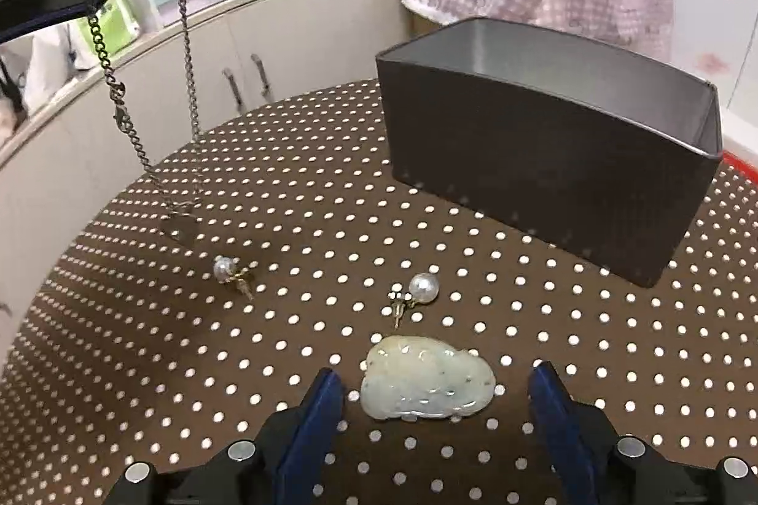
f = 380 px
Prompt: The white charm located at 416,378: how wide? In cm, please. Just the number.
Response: 2.7

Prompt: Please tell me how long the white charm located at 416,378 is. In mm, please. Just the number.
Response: 43

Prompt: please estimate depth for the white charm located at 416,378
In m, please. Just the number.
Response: 0.121

